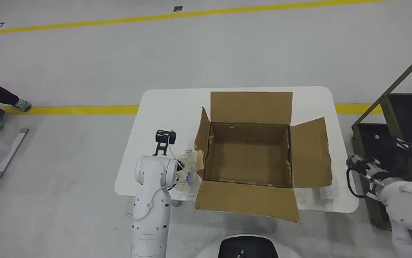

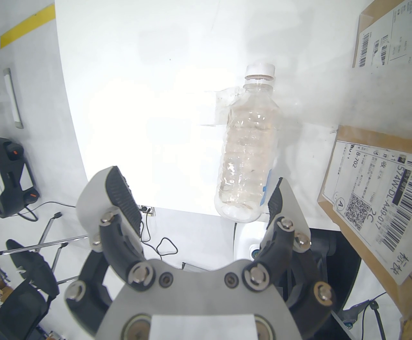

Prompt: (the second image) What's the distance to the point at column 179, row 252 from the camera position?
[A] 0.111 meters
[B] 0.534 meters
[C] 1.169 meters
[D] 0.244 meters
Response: [C] 1.169 meters

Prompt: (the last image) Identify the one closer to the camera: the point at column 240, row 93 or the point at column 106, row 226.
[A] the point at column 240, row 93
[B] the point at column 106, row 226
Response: [B] the point at column 106, row 226

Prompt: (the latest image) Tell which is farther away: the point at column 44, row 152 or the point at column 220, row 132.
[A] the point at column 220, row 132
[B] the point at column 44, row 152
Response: [B] the point at column 44, row 152

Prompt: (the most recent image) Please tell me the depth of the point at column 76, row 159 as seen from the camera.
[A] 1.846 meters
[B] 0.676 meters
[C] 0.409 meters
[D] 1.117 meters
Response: [D] 1.117 meters

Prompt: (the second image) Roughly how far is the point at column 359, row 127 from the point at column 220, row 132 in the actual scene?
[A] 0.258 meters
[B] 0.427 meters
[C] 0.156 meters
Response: [C] 0.156 meters

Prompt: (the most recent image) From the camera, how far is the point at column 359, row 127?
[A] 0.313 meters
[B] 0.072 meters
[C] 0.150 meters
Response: [C] 0.150 meters

